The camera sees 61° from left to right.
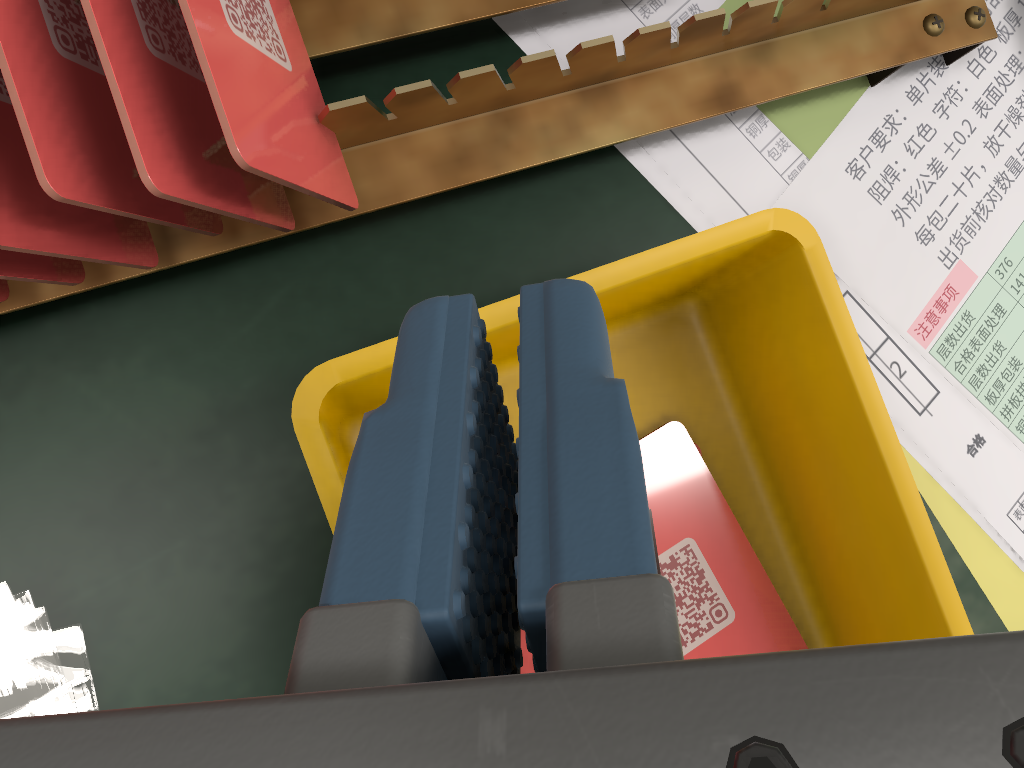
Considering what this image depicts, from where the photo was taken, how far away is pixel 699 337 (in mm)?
246

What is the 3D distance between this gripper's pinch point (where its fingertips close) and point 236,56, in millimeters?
87

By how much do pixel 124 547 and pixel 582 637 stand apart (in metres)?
0.173

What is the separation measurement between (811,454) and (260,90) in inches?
6.17

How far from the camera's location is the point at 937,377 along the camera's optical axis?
10.46 inches

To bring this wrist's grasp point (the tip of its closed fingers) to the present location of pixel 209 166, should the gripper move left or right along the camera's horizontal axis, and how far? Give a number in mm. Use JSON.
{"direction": "left", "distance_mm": 60}

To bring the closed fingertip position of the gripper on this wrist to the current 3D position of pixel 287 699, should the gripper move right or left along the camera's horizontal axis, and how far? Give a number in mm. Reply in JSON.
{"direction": "left", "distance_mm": 19}

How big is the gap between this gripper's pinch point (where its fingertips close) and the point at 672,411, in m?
0.120

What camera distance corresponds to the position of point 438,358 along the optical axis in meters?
0.108

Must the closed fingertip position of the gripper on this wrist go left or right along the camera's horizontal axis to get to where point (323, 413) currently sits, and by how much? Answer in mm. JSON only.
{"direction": "left", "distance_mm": 41}

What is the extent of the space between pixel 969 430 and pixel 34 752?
0.875 ft

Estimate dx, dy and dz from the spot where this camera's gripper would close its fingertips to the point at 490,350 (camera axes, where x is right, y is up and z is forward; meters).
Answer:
(-0.004, 0.005, -0.008)

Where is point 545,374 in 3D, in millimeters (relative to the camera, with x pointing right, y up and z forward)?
(4, 1, 103)

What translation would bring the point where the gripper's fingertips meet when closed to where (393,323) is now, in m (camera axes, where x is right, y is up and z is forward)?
(-0.033, 0.017, 0.101)

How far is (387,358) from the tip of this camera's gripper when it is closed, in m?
0.052

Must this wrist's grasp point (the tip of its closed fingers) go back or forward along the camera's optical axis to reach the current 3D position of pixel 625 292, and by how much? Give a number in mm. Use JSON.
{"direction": "forward", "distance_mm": 69}

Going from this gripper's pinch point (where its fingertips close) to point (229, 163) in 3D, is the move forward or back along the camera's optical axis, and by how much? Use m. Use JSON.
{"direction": "forward", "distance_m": 0.044}

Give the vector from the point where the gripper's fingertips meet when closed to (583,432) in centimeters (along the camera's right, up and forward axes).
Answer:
(0.6, -0.5, -3.8)

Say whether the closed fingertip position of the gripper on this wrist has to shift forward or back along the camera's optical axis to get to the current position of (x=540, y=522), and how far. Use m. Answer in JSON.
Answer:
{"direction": "back", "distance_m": 0.045}

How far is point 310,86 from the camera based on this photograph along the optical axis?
196mm
